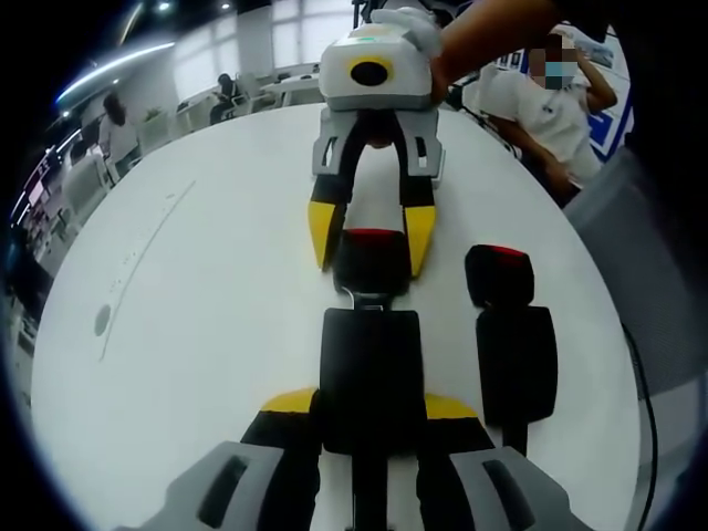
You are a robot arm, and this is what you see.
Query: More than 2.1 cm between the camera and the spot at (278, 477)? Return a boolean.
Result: true
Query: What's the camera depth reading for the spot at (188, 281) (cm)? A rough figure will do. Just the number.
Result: 16
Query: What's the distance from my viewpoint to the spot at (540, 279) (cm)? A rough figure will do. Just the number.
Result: 17
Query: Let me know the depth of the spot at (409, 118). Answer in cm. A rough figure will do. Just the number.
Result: 14
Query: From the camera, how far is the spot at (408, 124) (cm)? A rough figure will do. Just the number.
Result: 14
